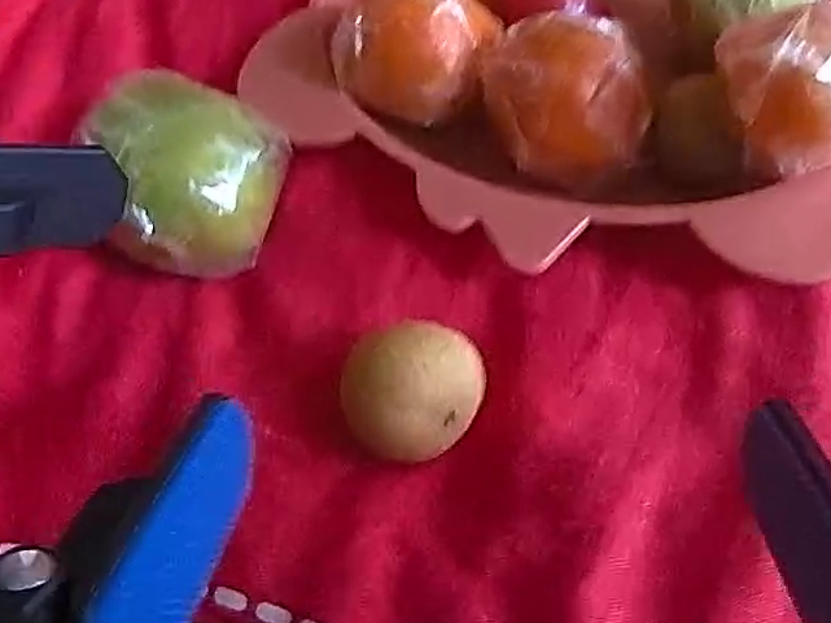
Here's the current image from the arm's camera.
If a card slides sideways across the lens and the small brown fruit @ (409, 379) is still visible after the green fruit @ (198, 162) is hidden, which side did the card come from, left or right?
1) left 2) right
1)
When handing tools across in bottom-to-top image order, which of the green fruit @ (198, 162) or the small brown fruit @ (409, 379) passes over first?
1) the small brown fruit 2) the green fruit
1)
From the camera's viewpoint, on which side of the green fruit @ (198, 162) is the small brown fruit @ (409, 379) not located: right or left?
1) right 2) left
2)
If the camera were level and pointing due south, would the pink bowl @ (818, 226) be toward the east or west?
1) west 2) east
1)
